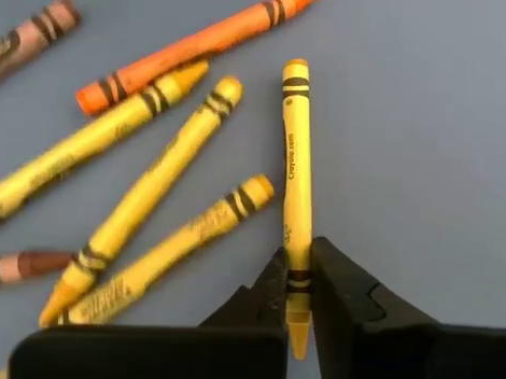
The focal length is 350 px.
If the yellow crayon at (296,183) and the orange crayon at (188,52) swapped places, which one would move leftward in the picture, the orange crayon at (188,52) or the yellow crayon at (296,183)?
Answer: The yellow crayon
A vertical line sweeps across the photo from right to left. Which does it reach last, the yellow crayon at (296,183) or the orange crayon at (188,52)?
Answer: The orange crayon
